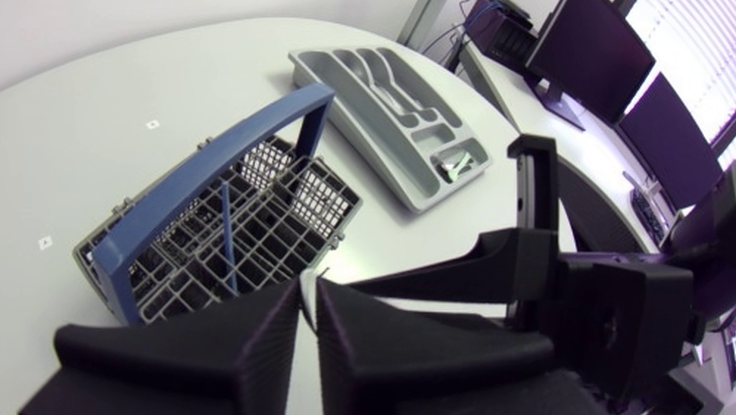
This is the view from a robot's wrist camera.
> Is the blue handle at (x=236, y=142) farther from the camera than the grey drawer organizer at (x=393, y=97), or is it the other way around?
the grey drawer organizer
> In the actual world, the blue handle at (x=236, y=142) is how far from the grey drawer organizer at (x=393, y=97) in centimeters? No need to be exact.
~56cm
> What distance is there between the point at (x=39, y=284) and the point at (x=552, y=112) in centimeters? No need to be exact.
~156cm
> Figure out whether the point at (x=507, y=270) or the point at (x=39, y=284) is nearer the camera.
the point at (x=507, y=270)
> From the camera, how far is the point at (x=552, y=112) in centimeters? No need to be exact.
~119cm
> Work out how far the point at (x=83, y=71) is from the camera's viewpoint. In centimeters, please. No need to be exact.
~39cm
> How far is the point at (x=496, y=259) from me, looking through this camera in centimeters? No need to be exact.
~12cm
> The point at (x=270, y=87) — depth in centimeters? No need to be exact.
~55cm
